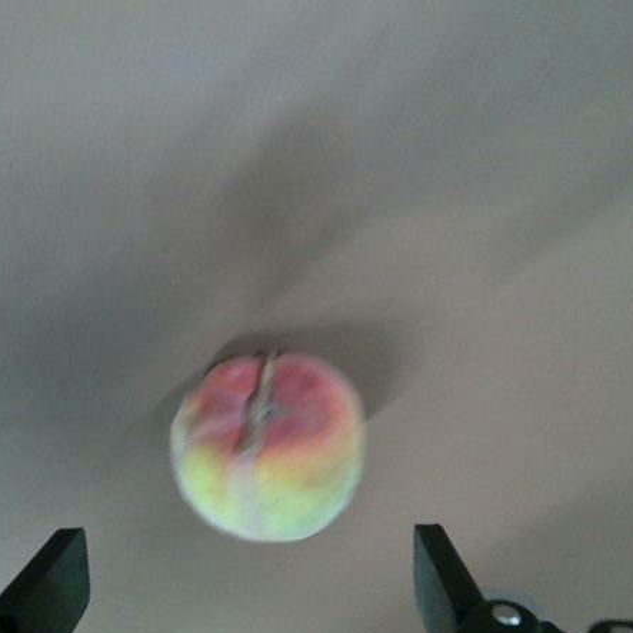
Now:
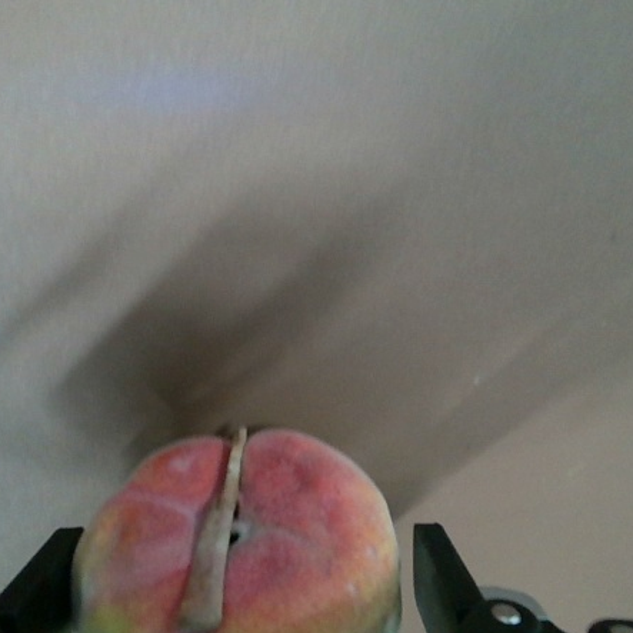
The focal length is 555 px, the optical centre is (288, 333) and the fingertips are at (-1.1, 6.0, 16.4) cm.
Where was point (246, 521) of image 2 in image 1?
[274, 404]
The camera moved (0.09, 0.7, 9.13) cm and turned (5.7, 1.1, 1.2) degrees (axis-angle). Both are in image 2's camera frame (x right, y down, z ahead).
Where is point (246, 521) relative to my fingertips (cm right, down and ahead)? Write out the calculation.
In image 1: (274, 404)
Lens distortion: small
Corrected for the turn = (274, 404) rotated by (-5.7, -1.1, -1.2) degrees = (265, 461)
Shift in y = 461 - 521 = -60 px
Pixels from centre = 461 - 333 = 128 px
Depth = (focal length * move down - pixels from centre * move ahead) / shift = (555 * 0.7 - 128 * 9.13) / (-60) = (388.5 - 1168.64) / (-60) = -780.14 / (-60) = 13.0 cm
Right of the camera = (x - centre x) * depth / focal length = (246 - 288) * 13.0 / 555 = -1.0 cm
Down from the camera = (y - centre y) * depth / focal length = (521 - 333) * 13.0 / 555 = 4.4 cm
From the fingertips = (right, down, depth) - fingertips = (-1.0, 4.4, 13.0) - (-1.1, 6.0, 16.4) = (0.1, -1.6, -3.4) cm
Is that point where the fingertips would close? no
